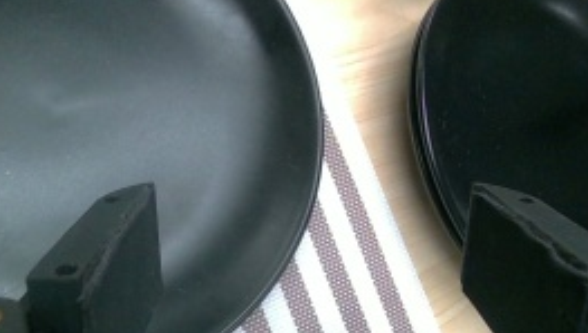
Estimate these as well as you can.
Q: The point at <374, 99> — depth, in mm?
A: Roughly 262 millimetres.
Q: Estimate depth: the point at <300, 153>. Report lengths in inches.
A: Around 8.1 inches.
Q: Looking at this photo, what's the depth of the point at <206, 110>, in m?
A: Around 0.208 metres.
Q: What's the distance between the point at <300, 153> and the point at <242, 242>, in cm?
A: Approximately 4.5 centimetres.
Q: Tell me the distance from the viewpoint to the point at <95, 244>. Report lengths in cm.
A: About 7.5 centimetres from the camera.
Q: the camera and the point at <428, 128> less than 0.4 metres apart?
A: Yes.
